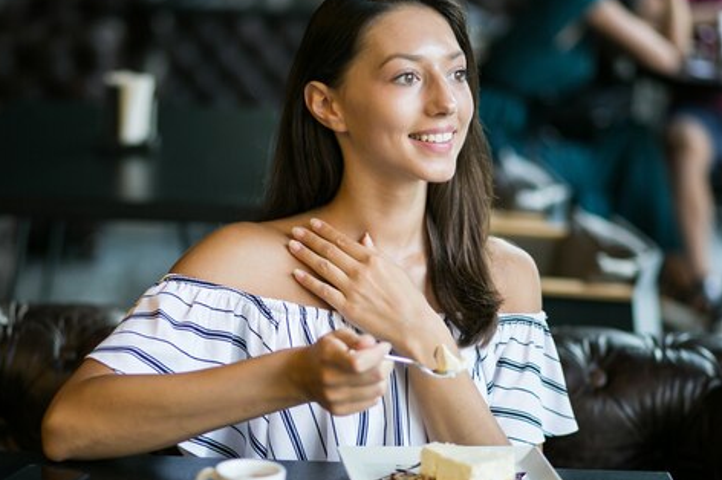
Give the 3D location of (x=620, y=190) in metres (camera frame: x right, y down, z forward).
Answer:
(0.90, -0.17, 5.37)

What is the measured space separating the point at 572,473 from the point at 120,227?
4.65 meters

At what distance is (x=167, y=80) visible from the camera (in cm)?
703

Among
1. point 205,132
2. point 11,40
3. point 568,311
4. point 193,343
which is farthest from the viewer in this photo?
point 11,40

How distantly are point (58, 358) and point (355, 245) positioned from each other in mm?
710

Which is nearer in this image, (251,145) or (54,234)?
(251,145)

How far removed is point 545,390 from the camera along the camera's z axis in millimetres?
2264

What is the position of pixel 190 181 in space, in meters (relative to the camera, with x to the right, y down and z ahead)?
(-0.39, -0.14, 3.54)

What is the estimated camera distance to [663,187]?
534 centimetres

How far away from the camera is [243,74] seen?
6.96 meters

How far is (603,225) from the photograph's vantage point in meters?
3.80

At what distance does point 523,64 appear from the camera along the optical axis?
502 centimetres

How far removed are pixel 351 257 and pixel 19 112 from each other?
2.35 metres

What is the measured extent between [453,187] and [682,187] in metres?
3.22

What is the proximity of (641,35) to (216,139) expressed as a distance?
5.54 ft

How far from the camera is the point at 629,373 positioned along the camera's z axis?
257cm

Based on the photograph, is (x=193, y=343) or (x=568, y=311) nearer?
(x=193, y=343)

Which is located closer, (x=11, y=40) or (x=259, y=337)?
(x=259, y=337)

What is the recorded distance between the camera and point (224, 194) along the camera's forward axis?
3395 millimetres

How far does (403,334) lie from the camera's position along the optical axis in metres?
2.03

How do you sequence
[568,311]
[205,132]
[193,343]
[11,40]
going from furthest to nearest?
[11,40]
[205,132]
[568,311]
[193,343]

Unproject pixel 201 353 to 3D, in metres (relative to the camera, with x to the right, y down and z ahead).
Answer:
(-0.21, 0.15, 2.04)

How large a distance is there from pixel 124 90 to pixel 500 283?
1782 mm
